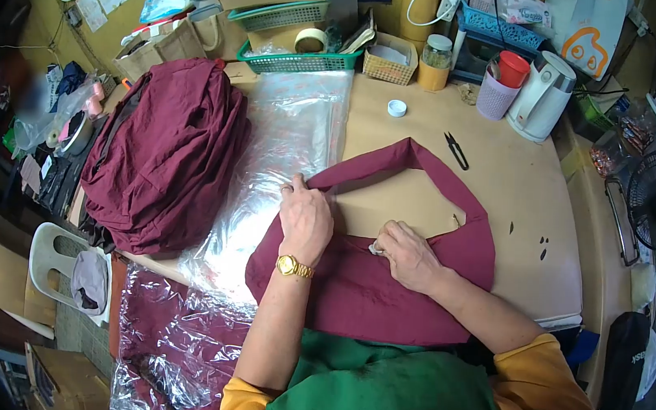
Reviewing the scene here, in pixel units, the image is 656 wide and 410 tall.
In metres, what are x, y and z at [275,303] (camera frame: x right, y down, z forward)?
(-0.065, 0.119, 0.283)

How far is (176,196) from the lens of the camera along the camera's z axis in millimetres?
342

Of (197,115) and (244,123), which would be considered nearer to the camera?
(197,115)

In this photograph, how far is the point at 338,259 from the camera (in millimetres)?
400

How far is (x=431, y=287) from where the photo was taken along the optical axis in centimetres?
33.6

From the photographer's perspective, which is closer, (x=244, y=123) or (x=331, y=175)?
(x=331, y=175)

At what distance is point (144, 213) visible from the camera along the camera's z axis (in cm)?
31.9

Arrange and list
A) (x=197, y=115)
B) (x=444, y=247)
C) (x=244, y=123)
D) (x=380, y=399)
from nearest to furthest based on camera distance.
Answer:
1. (x=380, y=399)
2. (x=444, y=247)
3. (x=197, y=115)
4. (x=244, y=123)

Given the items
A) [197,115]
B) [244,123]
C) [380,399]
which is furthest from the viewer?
[244,123]

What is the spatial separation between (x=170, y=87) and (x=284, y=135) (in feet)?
0.936

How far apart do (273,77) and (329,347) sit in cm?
64.6

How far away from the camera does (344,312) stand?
1.099ft

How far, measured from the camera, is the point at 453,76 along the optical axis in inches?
21.85

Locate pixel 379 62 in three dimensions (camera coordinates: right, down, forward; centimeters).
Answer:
(11.8, -33.5, 51.0)

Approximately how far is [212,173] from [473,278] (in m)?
0.461

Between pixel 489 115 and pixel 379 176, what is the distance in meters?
0.337

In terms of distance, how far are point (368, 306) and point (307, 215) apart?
0.157 meters

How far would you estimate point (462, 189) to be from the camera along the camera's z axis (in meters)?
0.374

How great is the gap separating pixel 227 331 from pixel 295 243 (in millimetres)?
295

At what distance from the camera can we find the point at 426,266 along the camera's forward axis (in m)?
0.339

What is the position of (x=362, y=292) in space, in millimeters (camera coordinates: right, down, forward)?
(51, 131, 355)

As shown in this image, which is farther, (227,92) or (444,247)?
(227,92)

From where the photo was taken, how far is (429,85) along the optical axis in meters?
0.546
